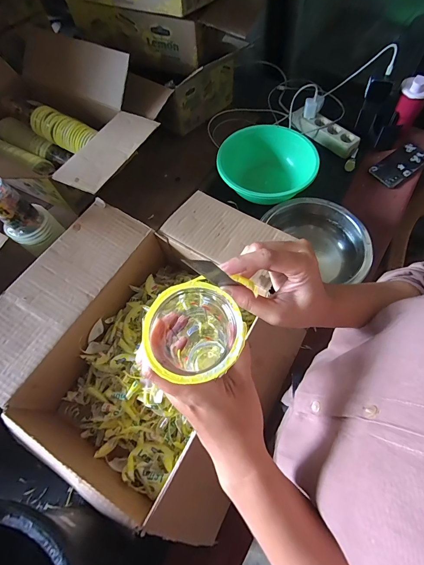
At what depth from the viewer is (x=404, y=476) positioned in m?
0.191

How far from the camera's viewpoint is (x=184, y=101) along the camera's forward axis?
0.745 meters

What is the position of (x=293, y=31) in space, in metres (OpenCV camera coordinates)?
(0.313, -0.975, 1.063)

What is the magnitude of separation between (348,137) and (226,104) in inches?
14.45

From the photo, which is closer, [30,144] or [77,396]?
[77,396]

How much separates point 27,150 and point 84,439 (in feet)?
2.212

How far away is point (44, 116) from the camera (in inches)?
28.25

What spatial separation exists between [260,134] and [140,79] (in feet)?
1.084

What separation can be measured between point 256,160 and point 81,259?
468 millimetres

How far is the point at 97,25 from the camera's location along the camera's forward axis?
0.716 metres

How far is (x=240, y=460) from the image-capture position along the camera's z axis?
241mm

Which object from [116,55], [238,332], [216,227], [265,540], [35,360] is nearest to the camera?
[238,332]

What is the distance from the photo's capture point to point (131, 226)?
0.548 meters

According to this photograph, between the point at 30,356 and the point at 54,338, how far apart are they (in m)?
0.037

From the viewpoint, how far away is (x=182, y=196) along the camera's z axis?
0.779m

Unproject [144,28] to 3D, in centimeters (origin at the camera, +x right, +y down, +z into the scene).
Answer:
(-16.0, -60.6, 68.2)

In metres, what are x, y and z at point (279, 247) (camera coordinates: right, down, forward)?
(0.056, -0.030, 0.241)

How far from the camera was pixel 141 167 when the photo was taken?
2.438 ft

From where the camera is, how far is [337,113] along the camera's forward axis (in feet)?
2.591

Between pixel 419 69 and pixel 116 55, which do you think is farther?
pixel 419 69

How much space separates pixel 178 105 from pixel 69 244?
464 mm

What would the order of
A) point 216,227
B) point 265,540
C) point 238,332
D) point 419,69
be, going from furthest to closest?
point 419,69, point 216,227, point 265,540, point 238,332

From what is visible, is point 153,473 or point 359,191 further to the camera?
point 359,191
